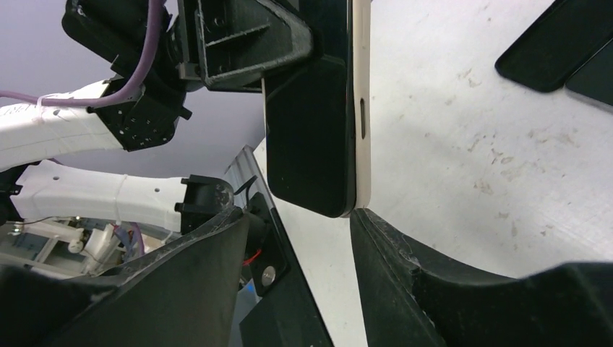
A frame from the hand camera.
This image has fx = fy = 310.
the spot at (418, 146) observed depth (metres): 0.379
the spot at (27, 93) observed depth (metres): 0.560
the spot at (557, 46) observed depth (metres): 0.302
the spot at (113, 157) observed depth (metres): 0.681
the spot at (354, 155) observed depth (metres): 0.153
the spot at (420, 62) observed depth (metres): 0.446
